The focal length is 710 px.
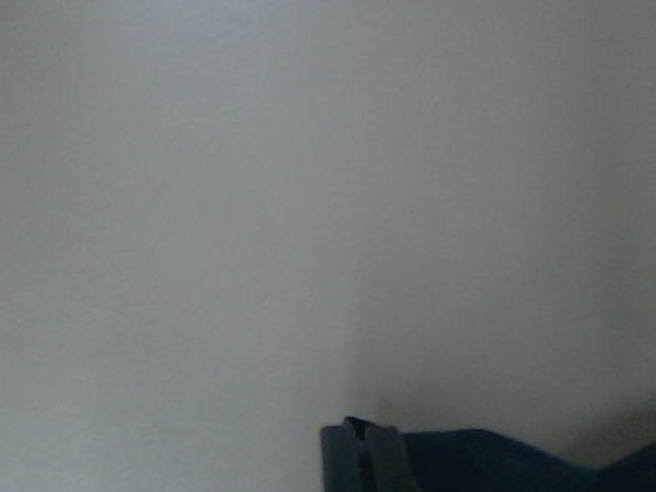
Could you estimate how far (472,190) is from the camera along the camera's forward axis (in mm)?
247

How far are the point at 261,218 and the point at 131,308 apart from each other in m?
0.053

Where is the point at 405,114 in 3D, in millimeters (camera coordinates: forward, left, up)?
(256, -28, 47)

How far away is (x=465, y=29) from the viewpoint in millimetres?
264

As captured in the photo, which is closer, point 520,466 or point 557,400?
point 520,466

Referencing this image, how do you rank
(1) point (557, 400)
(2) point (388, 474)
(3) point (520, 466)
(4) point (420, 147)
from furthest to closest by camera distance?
1. (4) point (420, 147)
2. (1) point (557, 400)
3. (3) point (520, 466)
4. (2) point (388, 474)

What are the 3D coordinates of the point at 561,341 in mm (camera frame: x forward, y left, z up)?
(230, -74, -30)

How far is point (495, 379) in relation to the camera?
0.738 ft

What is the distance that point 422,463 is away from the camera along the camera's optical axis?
0.190 m

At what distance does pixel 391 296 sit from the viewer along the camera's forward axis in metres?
0.236

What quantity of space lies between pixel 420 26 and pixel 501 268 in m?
0.096

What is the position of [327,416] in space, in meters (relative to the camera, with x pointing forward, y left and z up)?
(0.223, 0.000, -0.052)

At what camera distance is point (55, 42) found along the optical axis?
26.2cm

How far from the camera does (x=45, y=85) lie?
258 mm

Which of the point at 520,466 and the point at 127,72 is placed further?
the point at 127,72

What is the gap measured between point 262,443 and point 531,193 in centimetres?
12.2

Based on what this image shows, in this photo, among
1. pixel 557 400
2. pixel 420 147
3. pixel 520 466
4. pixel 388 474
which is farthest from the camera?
pixel 420 147

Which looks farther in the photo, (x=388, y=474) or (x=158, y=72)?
(x=158, y=72)

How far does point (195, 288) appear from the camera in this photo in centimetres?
23.6

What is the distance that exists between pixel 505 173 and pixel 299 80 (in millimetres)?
81

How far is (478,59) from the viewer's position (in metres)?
0.261

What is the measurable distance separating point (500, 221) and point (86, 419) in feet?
0.489

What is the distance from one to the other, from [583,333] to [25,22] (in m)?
0.228
